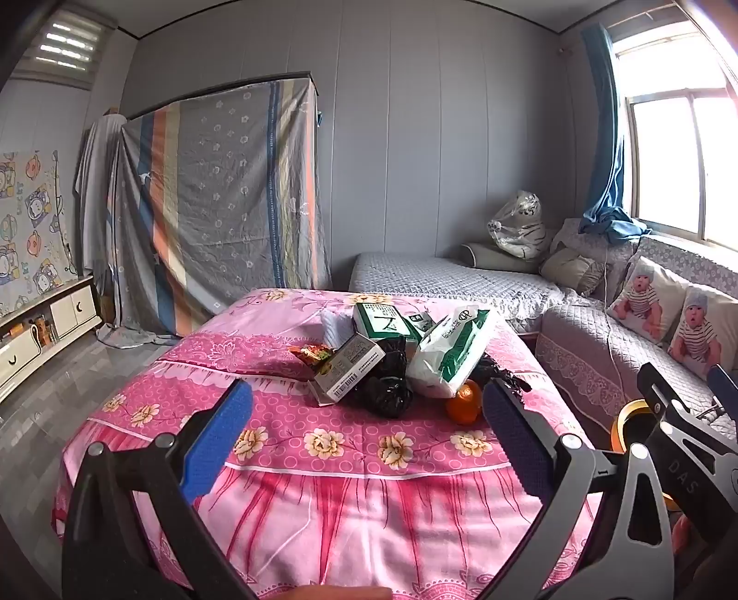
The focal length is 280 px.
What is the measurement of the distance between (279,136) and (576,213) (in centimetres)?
248.7

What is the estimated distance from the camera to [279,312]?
0.656 meters

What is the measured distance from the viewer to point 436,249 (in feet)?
6.961

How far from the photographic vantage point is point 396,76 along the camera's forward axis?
1657 millimetres

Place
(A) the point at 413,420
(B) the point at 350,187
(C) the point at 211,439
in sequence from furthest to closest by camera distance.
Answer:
(B) the point at 350,187, (A) the point at 413,420, (C) the point at 211,439

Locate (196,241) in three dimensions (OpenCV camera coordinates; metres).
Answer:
(-1.056, -0.362, 1.486)

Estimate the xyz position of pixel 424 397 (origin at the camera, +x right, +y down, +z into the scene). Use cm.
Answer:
(7.9, 13.8, 38.2)

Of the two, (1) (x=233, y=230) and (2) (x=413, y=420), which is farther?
(1) (x=233, y=230)

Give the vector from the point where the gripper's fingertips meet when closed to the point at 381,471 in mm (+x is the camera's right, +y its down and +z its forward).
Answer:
(14, 144, 127)

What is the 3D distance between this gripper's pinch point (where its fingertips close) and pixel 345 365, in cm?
25.3

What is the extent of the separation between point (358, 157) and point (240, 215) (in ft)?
3.127

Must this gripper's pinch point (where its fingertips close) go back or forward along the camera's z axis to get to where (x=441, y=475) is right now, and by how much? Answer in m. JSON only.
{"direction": "forward", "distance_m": 0.119}

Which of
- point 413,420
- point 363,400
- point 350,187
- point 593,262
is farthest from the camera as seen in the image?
point 350,187

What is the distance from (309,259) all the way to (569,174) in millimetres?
2378

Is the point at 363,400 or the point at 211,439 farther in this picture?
the point at 363,400

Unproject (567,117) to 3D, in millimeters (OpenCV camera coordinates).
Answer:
(1844, -1693, 1729)

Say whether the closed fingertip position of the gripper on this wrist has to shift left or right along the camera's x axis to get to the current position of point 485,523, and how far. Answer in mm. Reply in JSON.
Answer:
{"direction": "right", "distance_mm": 106}

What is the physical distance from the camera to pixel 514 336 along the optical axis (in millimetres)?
563

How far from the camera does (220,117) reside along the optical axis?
4.121 ft

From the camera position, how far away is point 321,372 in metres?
0.400

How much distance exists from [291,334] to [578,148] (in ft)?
9.310

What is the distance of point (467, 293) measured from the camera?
125.0 centimetres

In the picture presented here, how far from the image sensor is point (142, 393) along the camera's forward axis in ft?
1.040

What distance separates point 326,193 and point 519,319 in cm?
153.3

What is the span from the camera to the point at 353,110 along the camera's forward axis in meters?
1.747

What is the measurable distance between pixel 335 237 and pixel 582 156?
2.364 metres
